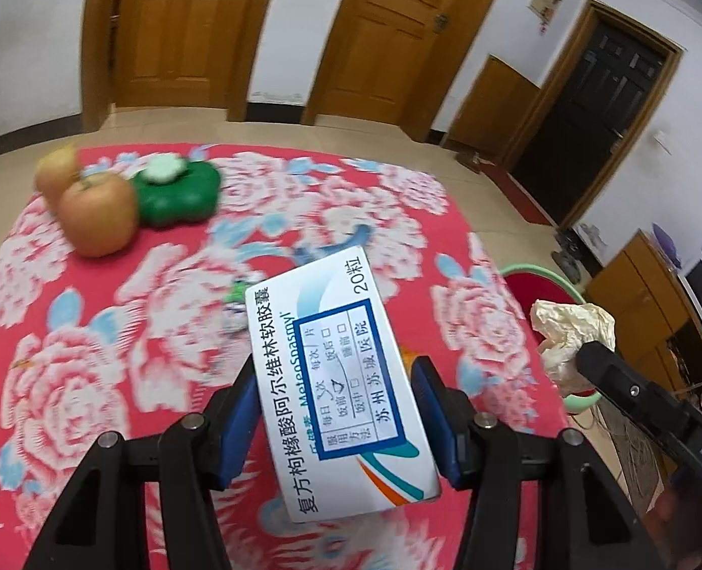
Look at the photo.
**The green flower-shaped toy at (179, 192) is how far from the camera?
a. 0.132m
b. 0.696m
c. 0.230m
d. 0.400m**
c.

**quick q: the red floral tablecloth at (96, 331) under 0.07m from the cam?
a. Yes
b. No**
b.

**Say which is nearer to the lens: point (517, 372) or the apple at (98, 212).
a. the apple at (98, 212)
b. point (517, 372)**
a.

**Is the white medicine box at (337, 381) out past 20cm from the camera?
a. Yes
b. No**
b.

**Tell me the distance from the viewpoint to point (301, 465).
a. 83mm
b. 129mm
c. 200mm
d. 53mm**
a.

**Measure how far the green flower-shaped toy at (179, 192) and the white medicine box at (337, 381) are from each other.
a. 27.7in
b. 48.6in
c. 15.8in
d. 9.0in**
d.

